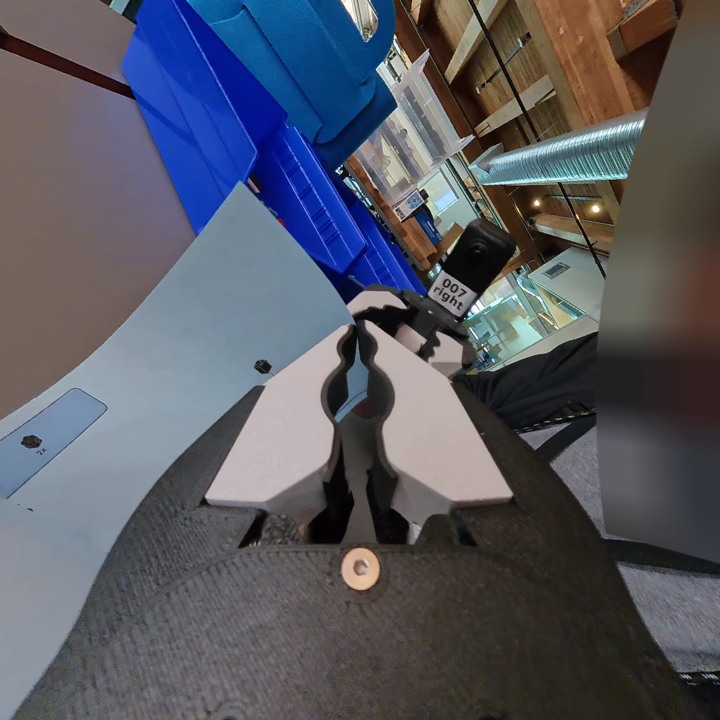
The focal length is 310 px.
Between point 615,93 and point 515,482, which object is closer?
point 515,482

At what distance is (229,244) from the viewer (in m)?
0.136

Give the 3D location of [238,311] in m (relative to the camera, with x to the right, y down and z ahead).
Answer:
(-0.063, -0.025, 0.161)

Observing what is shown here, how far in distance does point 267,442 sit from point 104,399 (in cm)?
13.2

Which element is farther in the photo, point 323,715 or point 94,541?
point 94,541

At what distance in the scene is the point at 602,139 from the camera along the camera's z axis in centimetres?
248.5

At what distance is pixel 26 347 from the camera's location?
0.143 metres

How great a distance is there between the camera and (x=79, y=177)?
0.223m

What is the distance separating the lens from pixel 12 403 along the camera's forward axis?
0.129 meters

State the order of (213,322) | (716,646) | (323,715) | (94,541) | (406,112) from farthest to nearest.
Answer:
(406,112)
(716,646)
(213,322)
(94,541)
(323,715)

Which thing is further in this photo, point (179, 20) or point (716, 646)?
point (179, 20)

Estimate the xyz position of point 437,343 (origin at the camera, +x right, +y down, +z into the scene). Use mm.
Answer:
(57, -12, 230)

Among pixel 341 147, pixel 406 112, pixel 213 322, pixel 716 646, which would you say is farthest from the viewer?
pixel 406 112

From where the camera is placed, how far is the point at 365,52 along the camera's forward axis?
511 millimetres

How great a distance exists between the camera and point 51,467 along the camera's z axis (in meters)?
0.127

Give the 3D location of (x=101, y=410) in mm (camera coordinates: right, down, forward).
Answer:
(-126, 25, 153)

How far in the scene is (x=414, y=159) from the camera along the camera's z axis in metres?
1.598

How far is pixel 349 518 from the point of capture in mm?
259

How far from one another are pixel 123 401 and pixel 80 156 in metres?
0.209

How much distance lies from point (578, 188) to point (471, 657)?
635.6 centimetres

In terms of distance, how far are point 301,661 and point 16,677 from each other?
0.122 m

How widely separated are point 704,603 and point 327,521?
0.938 ft

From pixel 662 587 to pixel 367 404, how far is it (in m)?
0.274
